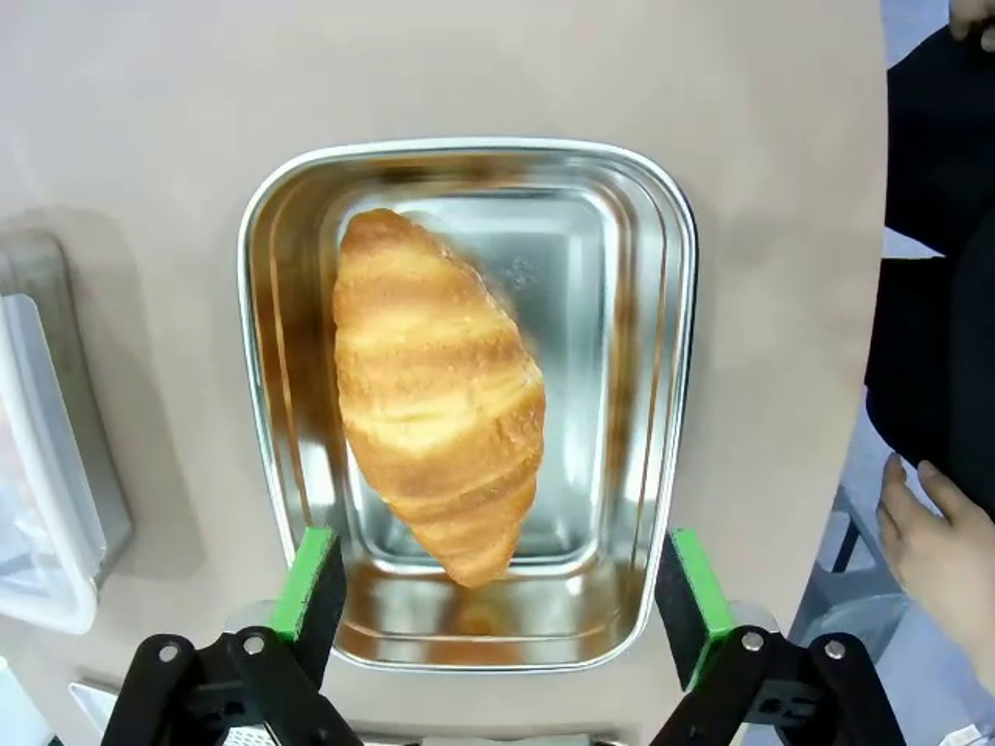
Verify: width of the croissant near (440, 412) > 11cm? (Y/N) N
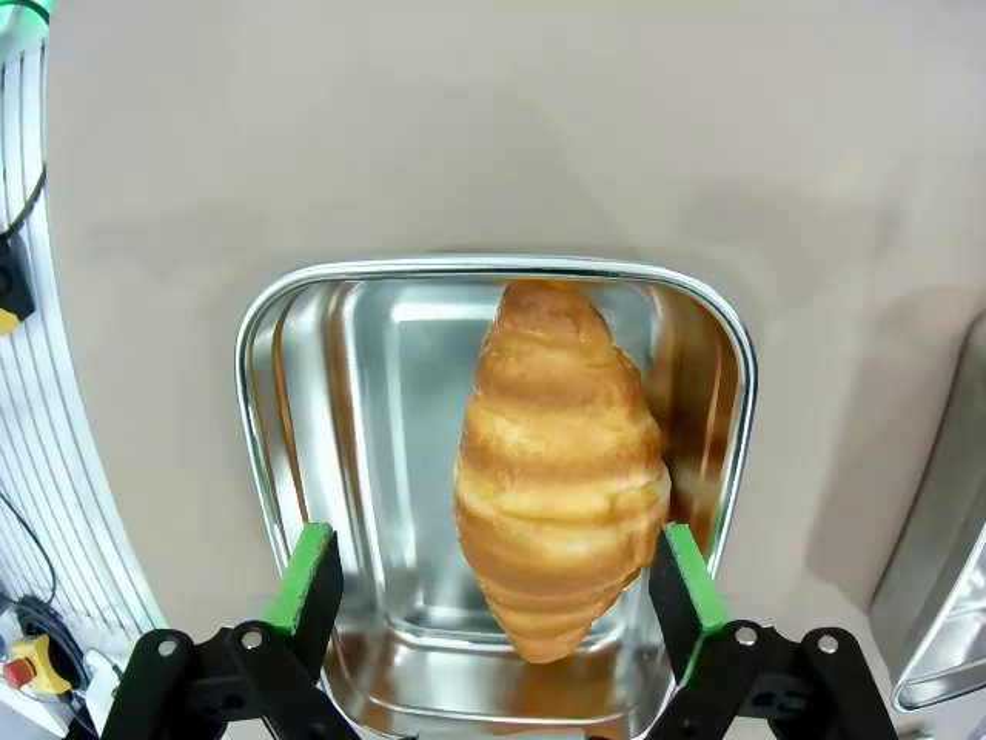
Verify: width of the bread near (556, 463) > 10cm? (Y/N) N
